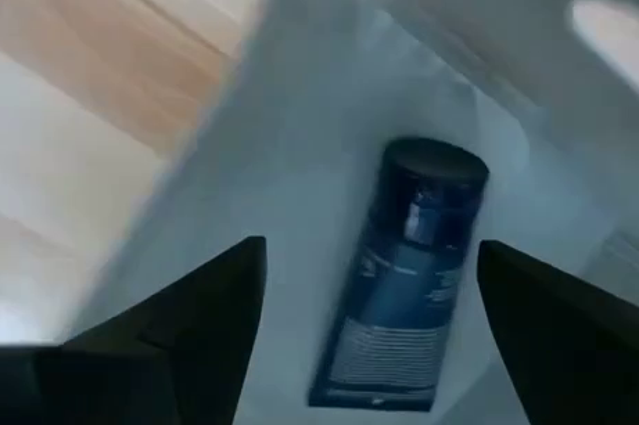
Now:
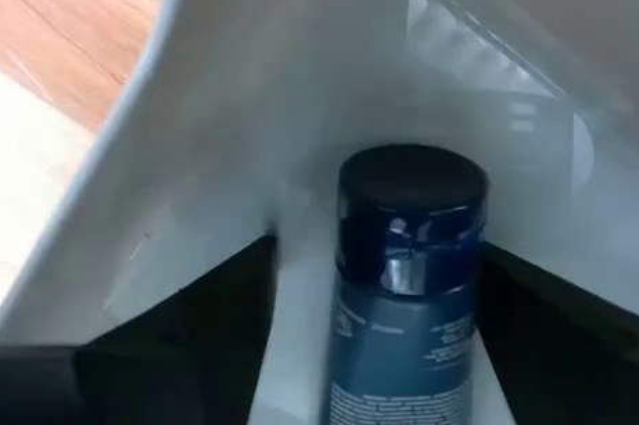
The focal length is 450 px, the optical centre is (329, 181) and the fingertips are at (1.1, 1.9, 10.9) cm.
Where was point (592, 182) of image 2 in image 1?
[527, 168]
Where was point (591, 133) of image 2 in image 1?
[527, 135]
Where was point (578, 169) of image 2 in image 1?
[517, 158]
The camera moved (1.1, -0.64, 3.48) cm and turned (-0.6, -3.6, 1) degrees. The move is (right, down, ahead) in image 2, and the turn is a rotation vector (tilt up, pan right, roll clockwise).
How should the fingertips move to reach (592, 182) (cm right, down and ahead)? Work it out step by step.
In image 1: (527, 168)
Lens distortion: small
With the camera's turn undone = (527, 168) rotated by (0.6, 3.6, -1) degrees = (562, 159)
Shift in x = 562 - 592 = -30 px
Pixels from centre = 562 - 329 = 233 px
Depth = (focal length * move right - pixels from centre * move ahead) / shift = (450 * 1.1 - 233 * 3.48) / (-30) = (495 - 810.84) / (-30) = -315.84 / (-30) = 10.5 cm
Right of the camera = (x - centre x) * depth / focal length = (592 - 329) * 10.5 / 450 = 6.1 cm
Down from the camera = (y - centre y) * depth / focal length = (182 - 181) * 10.5 / 450 = 0.0 cm
From the fingertips = (right, down, depth) - fingertips = (6.1, 0.0, 10.5) - (1.1, 1.9, 10.9) = (5.0, -1.9, -0.4) cm
Between the fingers? no
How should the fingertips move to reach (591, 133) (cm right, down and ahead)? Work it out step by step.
In image 1: (527, 135)
Lens distortion: small
With the camera's turn undone = (527, 135) rotated by (0.6, 3.6, -1) degrees = (561, 125)
Shift in x = 561 - 591 = -30 px
Pixels from centre = 561 - 329 = 232 px
Depth = (focal length * move right - pixels from centre * move ahead) / shift = (450 * 1.1 - 232 * 3.48) / (-30) = (495 - 807.36) / (-30) = -312.36 / (-30) = 10.4 cm
Right of the camera = (x - centre x) * depth / focal length = (591 - 329) * 10.4 / 450 = 6.1 cm
Down from the camera = (y - centre y) * depth / focal length = (133 - 181) * 10.4 / 450 = -1.1 cm
From the fingertips = (right, down, depth) - fingertips = (6.1, -1.1, 10.4) - (1.1, 1.9, 10.9) = (5.0, -3.0, -0.5) cm
Between the fingers? no
